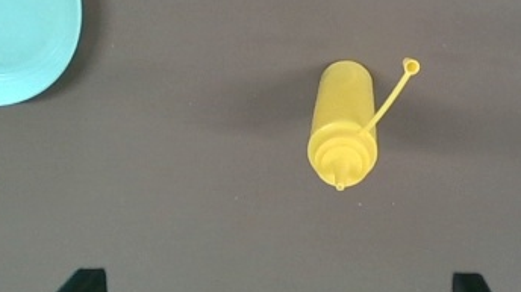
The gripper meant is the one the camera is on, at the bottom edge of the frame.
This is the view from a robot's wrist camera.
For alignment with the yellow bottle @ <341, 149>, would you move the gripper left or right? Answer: right
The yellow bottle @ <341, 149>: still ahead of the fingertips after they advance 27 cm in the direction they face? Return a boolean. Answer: false
